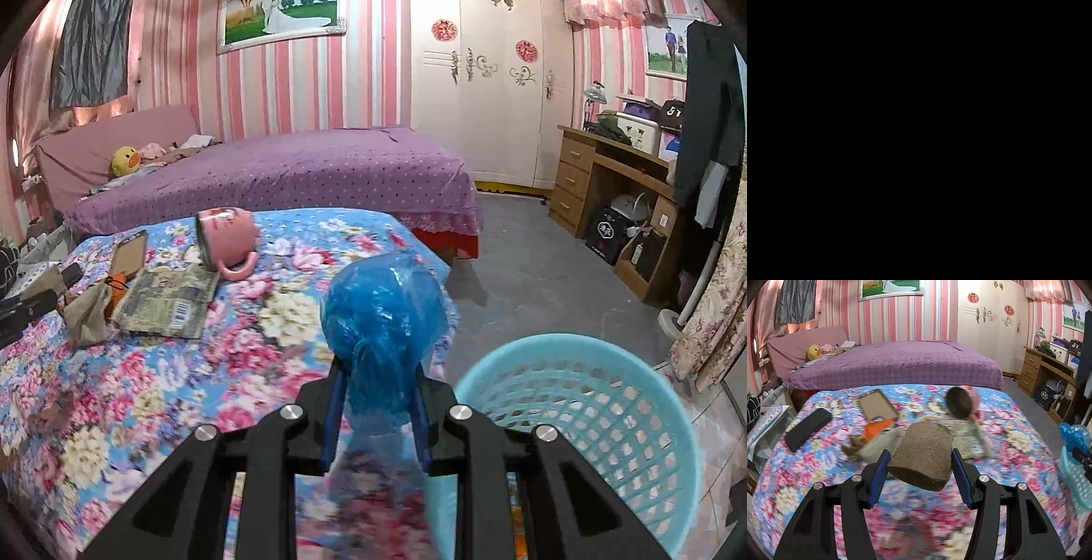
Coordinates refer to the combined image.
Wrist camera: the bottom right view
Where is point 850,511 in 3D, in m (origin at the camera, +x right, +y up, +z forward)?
(-0.032, -0.042, 0.047)

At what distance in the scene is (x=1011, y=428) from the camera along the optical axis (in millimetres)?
275

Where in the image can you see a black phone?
(808, 427)

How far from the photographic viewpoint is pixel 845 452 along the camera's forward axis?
0.205 m

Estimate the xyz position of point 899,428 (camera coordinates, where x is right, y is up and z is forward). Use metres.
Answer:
(-0.034, -0.015, 0.233)

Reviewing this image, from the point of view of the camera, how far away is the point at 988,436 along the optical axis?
0.267 metres

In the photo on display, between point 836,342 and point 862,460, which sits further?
point 836,342

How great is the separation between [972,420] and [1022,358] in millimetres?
2940

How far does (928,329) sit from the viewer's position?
2.347 metres

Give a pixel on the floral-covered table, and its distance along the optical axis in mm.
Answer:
[808,477], 177 mm

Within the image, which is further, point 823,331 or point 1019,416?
point 823,331

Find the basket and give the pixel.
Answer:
(1075, 477)

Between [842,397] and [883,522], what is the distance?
14.96 inches

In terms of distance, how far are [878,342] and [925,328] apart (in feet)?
3.312

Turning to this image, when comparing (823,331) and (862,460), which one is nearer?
(862,460)

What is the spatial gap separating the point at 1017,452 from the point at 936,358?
87.8 cm

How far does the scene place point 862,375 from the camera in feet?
2.989

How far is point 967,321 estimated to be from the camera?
174.3 cm

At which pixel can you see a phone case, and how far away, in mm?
(877, 407), 347 mm

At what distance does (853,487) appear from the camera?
0.063 metres

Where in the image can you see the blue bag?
(1074,433)

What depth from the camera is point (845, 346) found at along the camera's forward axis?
6.836 feet
